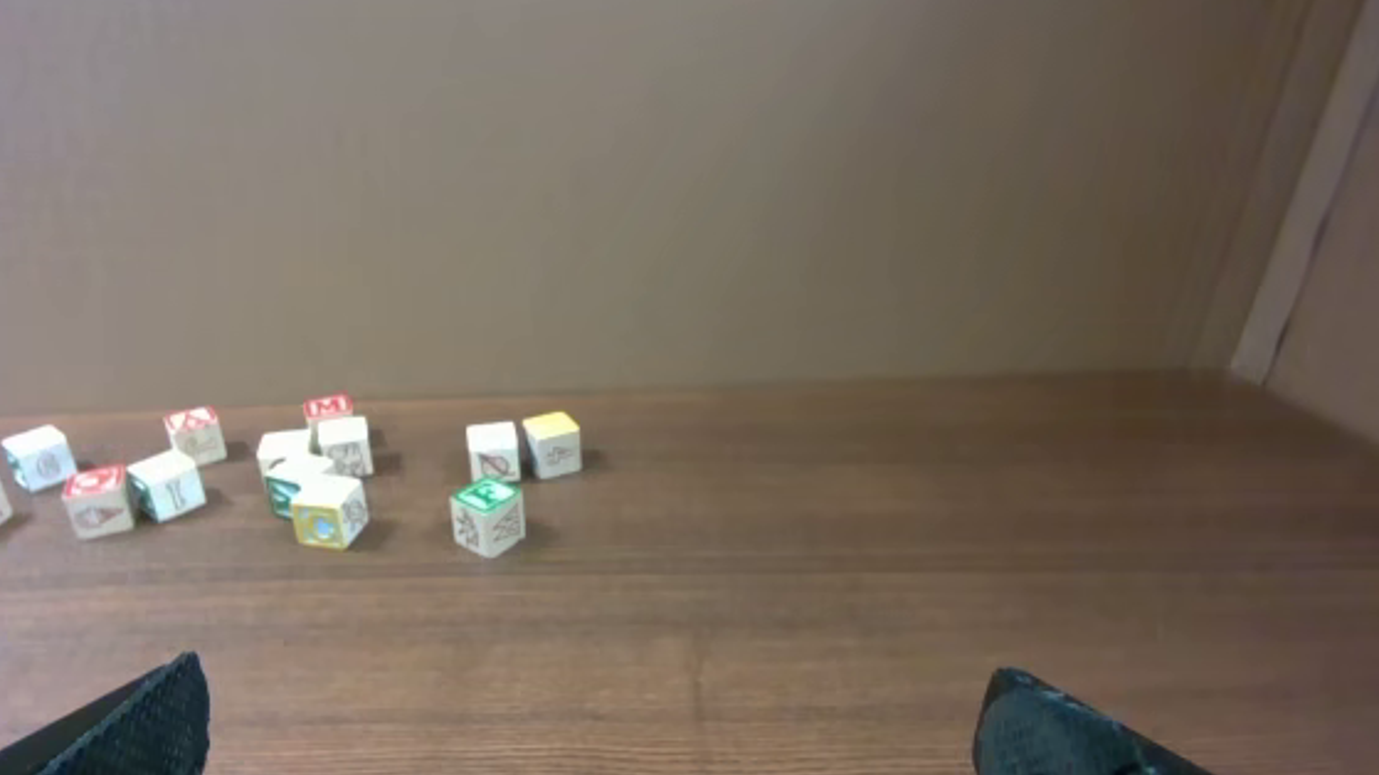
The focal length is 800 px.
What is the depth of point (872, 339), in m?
0.633
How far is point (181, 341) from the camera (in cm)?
61.4
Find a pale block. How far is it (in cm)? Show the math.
Location: (164, 477)
Endpoints: (154, 455), (179, 514)
Apparent size = √((179 - 154)² + (514 - 455)²) = 64 px
True size ≈ 3.9 cm
Distance = focal length × true size / apparent size = 800 × 3.9 / 64 = 48.8 cm
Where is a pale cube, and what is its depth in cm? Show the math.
Location: (329, 502)
Endpoints: (292, 513), (368, 513)
Apparent size = 368 - 292 = 76 px
True size ≈ 4.2 cm
Distance = focal length × true size / apparent size = 800 × 4.2 / 76 = 44.2 cm
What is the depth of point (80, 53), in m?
0.525
